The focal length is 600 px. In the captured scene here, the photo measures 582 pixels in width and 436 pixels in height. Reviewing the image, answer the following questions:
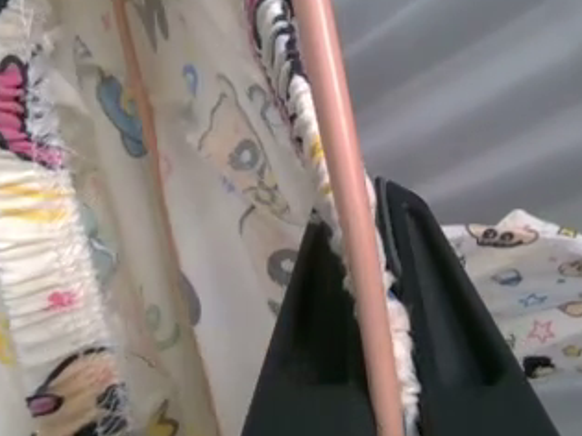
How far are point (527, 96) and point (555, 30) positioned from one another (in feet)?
0.450

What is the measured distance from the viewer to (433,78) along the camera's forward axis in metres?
1.367

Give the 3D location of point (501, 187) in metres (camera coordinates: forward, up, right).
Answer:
(1.254, 0.065, 0.449)

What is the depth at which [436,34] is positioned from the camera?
53.09 inches

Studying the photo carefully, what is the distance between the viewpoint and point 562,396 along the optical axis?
3.746 ft

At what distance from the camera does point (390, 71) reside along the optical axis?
1449 mm

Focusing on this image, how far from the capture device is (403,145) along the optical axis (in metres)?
1.432

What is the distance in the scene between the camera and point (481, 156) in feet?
4.216

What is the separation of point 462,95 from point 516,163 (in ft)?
0.657

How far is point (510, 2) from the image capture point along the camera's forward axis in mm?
1216

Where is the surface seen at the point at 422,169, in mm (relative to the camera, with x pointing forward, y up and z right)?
(1392, 115, 309)

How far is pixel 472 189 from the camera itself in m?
1.305

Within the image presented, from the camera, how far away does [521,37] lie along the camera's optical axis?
1.204m

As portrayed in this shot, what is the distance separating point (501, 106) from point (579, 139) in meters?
0.182

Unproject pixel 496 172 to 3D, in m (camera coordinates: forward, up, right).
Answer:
(1.260, 0.097, 0.439)
